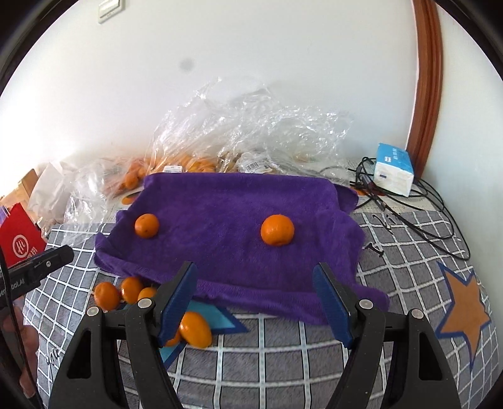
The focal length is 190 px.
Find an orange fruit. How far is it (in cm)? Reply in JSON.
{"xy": [276, 230], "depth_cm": 23.3}
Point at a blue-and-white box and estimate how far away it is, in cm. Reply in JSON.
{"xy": [393, 173], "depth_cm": 31.1}
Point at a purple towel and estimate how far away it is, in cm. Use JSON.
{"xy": [210, 216], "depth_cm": 30.3}
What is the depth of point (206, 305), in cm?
20.1
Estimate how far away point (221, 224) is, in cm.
28.8
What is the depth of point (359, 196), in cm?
33.1
